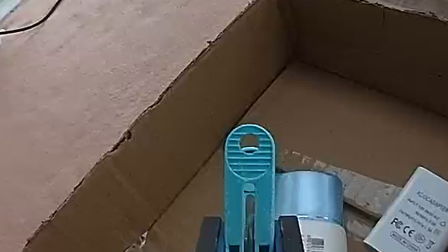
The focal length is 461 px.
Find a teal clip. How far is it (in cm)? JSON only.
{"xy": [248, 176], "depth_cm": 11.2}
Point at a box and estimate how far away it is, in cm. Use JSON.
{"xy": [397, 40], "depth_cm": 25.1}
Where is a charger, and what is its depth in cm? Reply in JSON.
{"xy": [418, 220], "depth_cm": 19.8}
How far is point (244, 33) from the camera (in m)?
0.273
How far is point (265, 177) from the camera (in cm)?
11.2
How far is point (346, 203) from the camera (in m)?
0.241
